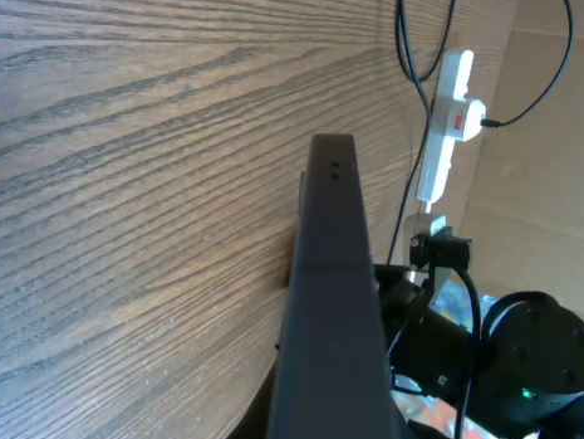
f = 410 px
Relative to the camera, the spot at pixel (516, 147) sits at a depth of 82.6cm.
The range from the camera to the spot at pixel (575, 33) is 70.7cm.
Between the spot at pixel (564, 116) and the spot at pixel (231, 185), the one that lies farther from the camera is the spot at pixel (564, 116).
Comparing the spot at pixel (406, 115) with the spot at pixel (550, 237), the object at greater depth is the spot at pixel (550, 237).
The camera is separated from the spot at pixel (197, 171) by 22.9cm.
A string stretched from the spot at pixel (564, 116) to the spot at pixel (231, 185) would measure 78.4cm.
